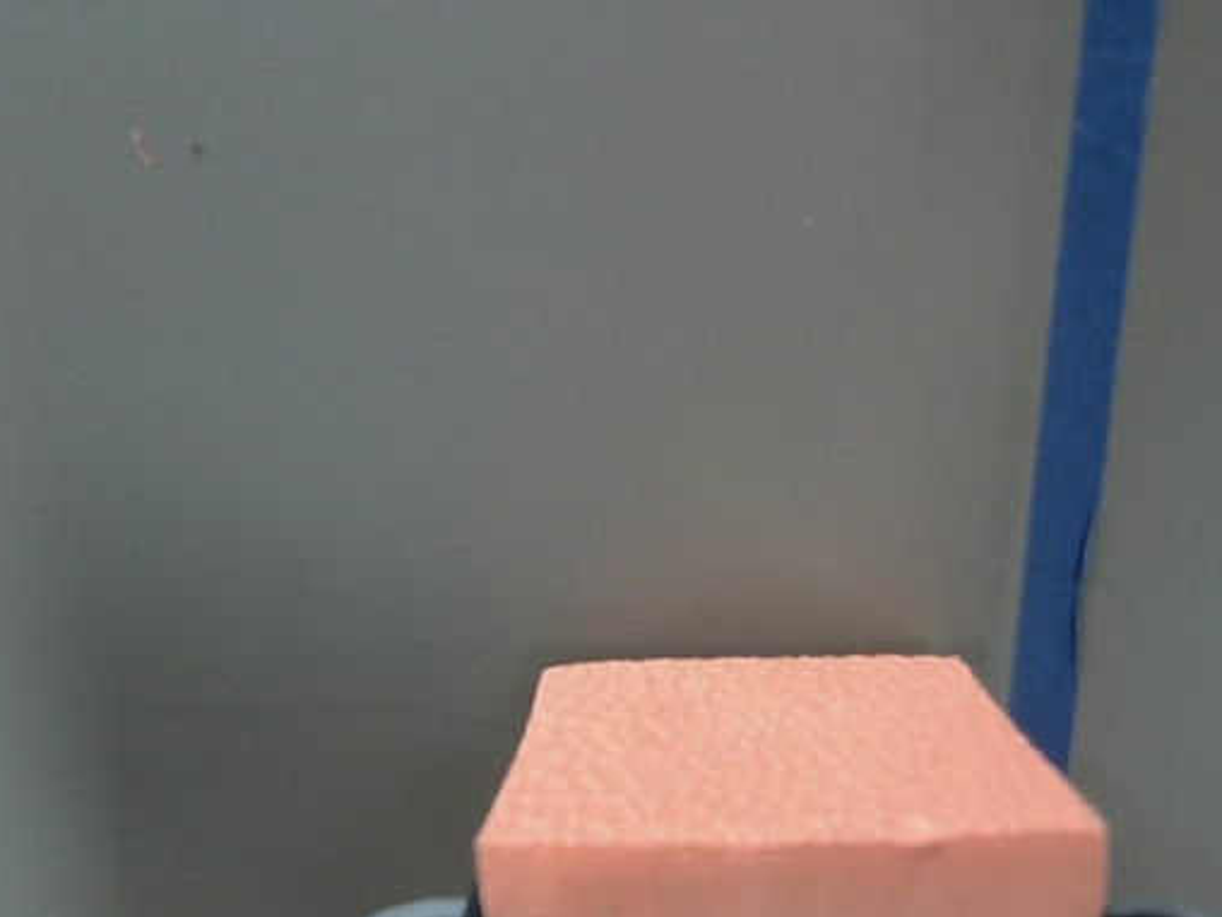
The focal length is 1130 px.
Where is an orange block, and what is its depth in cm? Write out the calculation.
Position in the image: (795, 891)
Opposite edges: (484, 906), (1102, 906)
Apparent span = 1102 − 484 = 618 px
True span ≈ 5.9 cm
Distance = focal length × true span ÷ apparent span = 1130 × 5.9 ÷ 618 = 10.8 cm
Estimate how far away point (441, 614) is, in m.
0.165
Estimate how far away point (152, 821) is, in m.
0.171
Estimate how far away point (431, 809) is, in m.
0.171
